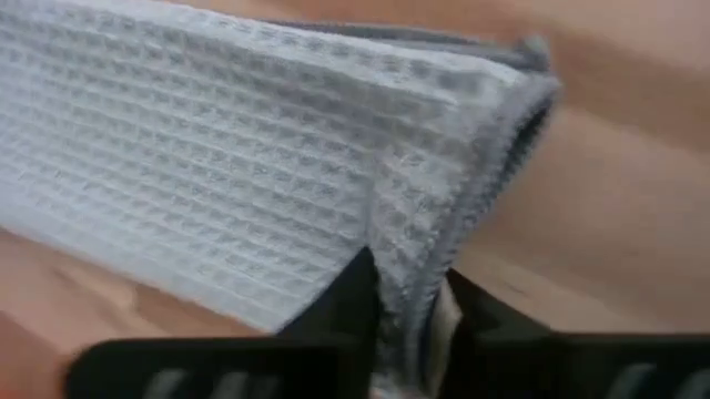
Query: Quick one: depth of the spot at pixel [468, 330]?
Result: Approximately 6.0 cm
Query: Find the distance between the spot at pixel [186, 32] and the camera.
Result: Approximately 11.0 cm
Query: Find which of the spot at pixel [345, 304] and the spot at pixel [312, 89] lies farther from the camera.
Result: The spot at pixel [312, 89]
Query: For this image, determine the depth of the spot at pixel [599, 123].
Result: Approximately 9.3 cm
